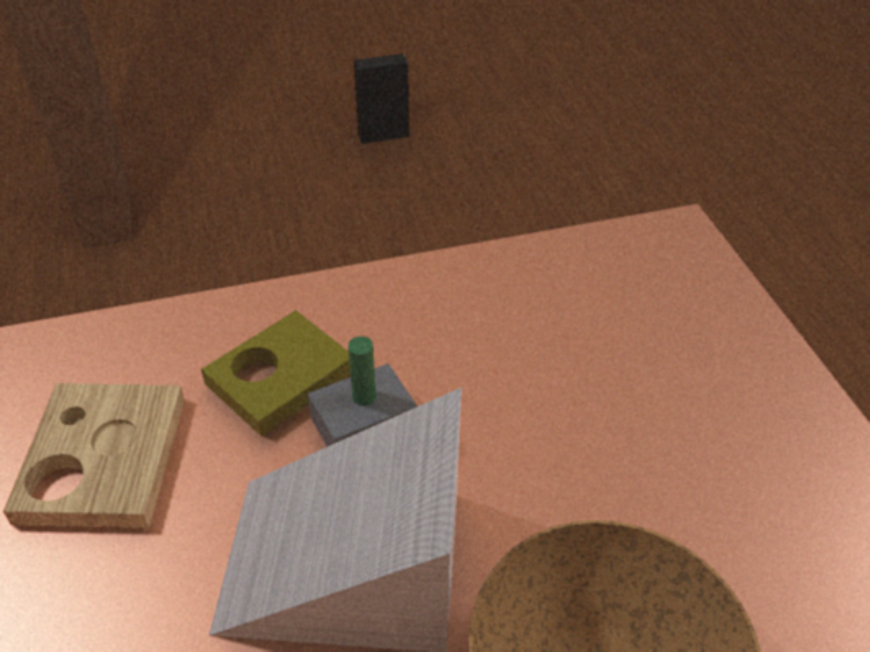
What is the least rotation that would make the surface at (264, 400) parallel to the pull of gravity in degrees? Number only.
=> 90
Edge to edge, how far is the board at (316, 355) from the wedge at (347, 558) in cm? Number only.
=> 4
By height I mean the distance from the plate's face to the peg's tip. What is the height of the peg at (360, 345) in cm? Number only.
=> 5
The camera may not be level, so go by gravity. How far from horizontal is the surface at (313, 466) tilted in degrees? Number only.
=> 38
